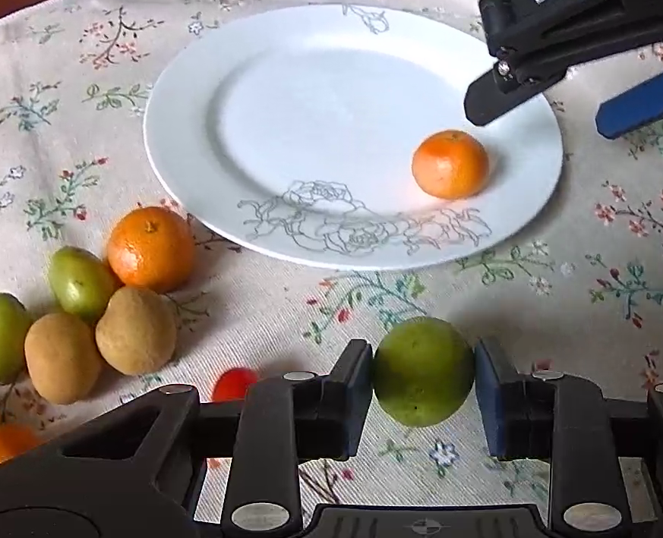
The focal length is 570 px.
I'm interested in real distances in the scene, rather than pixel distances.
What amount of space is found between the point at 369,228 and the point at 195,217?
0.069m

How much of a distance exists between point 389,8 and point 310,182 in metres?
0.188

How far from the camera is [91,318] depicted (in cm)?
18.9

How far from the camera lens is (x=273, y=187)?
242mm

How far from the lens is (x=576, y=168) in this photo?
0.866 feet

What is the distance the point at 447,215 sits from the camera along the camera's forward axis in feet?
0.753

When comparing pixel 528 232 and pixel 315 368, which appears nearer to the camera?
pixel 315 368

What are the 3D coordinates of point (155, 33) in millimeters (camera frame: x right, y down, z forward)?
(-112, -139, 314)

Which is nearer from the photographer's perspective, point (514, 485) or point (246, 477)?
point (246, 477)

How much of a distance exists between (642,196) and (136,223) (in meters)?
0.236

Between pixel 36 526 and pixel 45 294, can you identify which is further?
pixel 45 294

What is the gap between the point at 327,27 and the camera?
0.317 m

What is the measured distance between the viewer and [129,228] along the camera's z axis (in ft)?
0.653

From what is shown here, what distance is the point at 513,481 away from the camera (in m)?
0.167

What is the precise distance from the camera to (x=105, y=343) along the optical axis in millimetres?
175

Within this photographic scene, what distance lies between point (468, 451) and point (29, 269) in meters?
0.182

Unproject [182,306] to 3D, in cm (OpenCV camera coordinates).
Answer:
(-5.6, 1.5, 20.7)

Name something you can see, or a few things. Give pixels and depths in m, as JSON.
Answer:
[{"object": "round green fruit", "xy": [421, 380], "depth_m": 0.141}, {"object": "white floral-rimmed plate", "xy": [276, 117], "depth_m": 0.273}]
